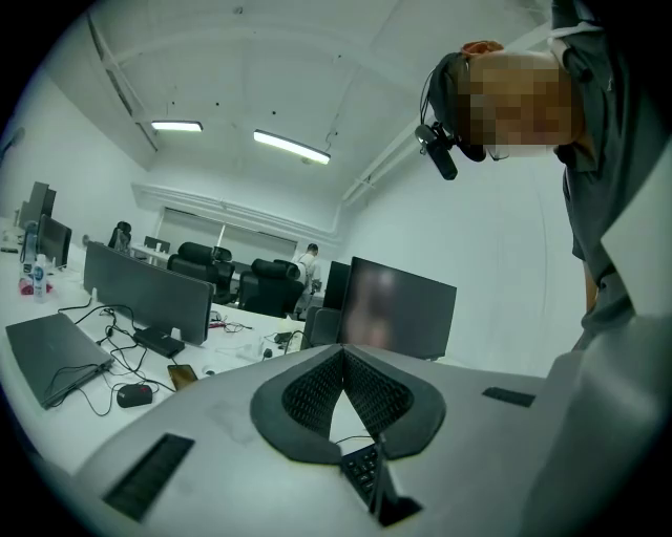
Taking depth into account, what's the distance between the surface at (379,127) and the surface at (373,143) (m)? roughly 0.300 m
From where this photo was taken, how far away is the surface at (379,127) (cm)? roughly 176.2 cm
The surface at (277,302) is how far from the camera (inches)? roughly 61.0 in
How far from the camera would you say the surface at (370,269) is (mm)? roughly 519 mm
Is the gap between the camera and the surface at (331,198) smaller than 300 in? yes
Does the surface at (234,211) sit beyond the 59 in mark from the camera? yes
